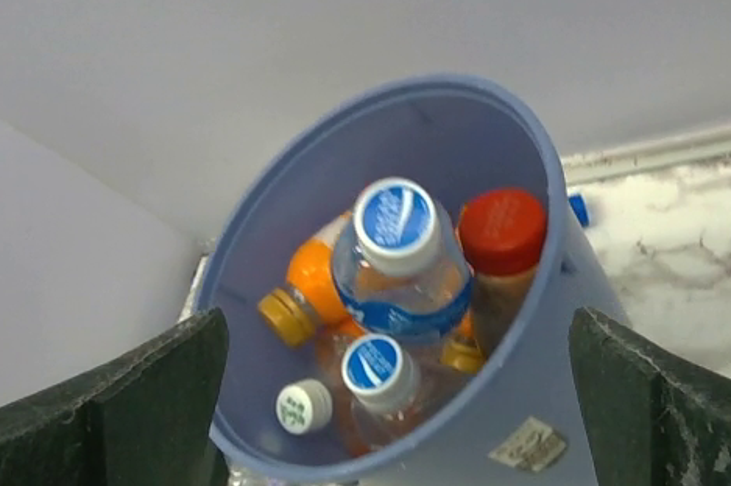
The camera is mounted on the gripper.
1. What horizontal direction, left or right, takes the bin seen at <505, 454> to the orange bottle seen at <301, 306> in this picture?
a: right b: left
b
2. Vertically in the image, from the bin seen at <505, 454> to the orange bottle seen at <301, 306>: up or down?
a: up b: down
a
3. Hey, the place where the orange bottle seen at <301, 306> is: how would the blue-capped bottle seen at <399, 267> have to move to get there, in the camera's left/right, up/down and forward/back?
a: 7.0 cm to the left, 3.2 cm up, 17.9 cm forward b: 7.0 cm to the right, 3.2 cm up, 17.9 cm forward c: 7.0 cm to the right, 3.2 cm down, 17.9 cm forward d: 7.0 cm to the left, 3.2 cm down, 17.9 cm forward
d
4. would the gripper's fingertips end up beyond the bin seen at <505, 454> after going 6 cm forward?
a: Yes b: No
a
